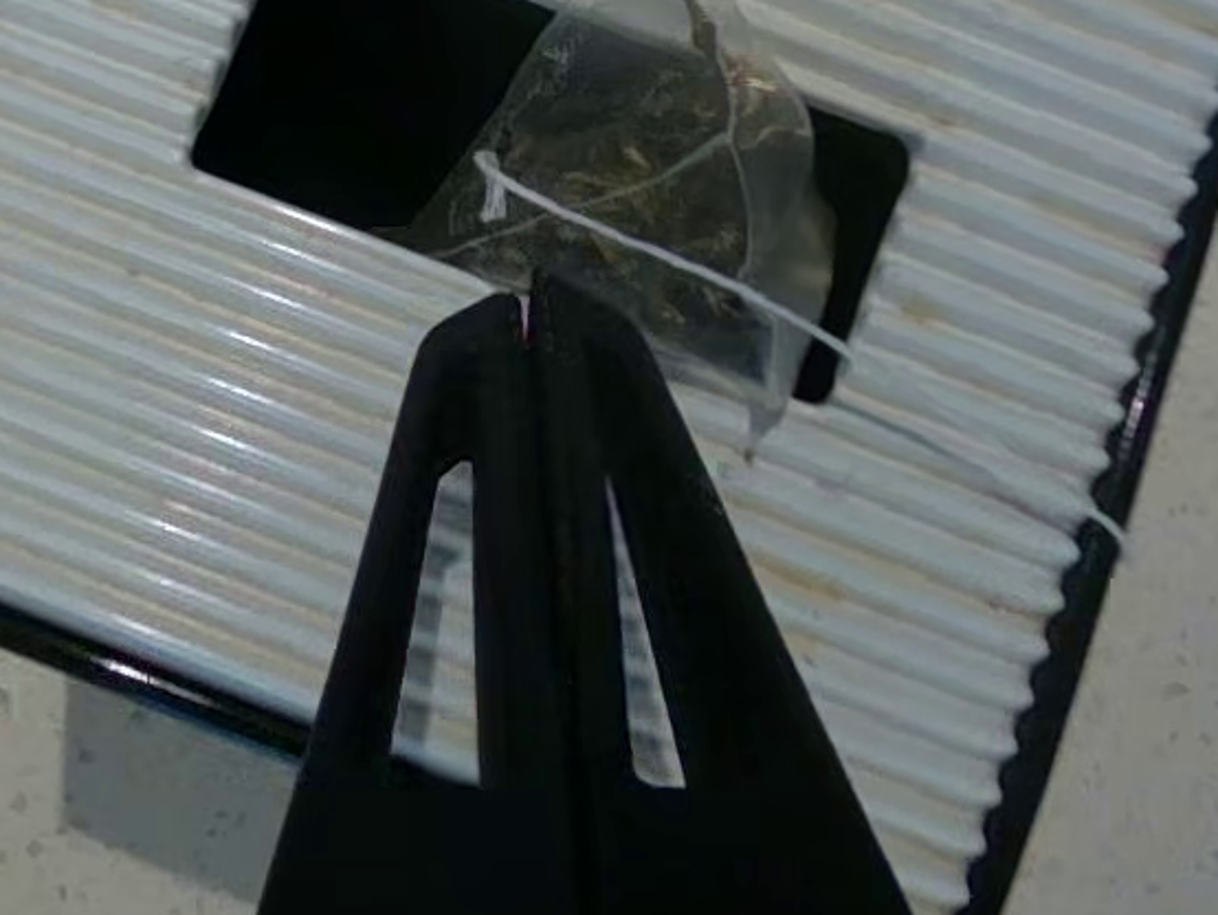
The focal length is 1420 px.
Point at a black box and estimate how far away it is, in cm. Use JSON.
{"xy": [234, 317], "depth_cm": 13.8}
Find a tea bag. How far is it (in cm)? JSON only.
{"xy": [638, 183], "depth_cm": 14.0}
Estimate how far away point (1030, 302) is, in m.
0.139
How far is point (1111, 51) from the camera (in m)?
0.141
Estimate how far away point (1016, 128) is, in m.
0.139
